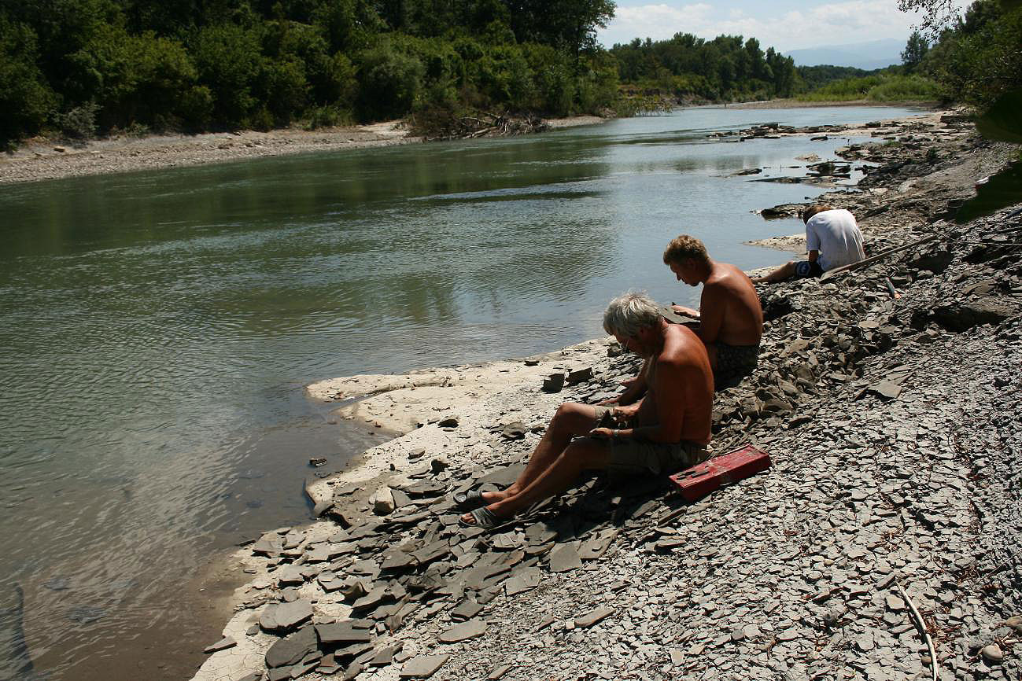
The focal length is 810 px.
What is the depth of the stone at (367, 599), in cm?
512.9
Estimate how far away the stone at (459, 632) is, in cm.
447.3
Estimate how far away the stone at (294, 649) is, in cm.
485.9
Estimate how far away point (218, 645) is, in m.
5.098
